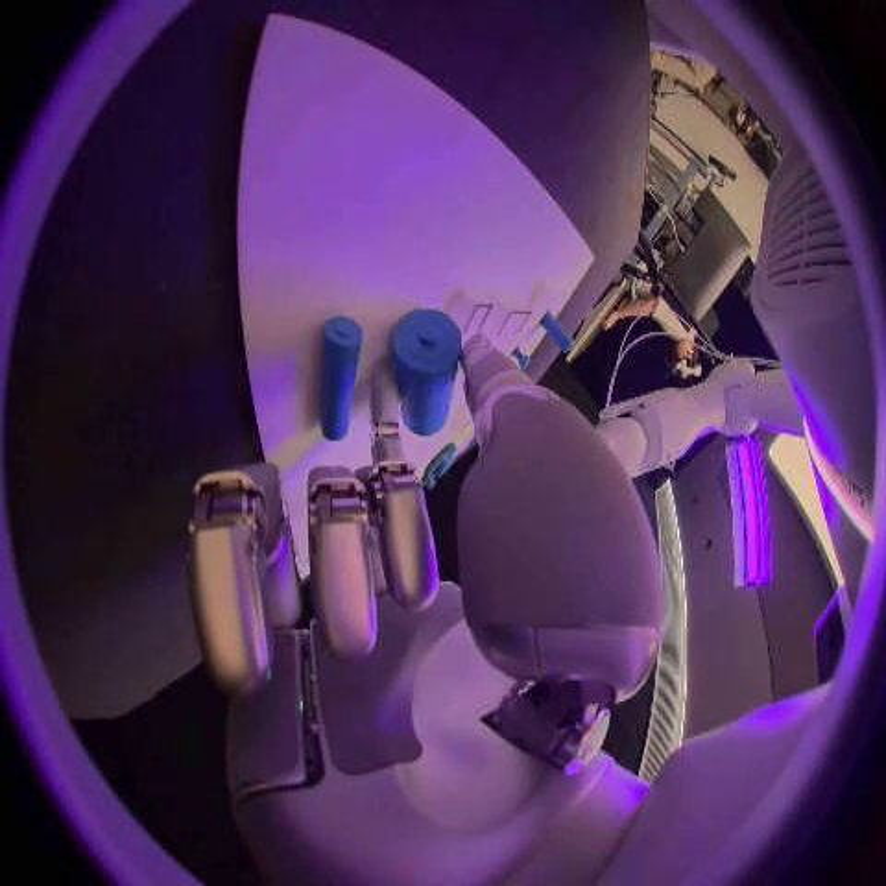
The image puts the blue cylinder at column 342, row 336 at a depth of 8 cm.
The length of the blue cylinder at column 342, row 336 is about 5 cm.
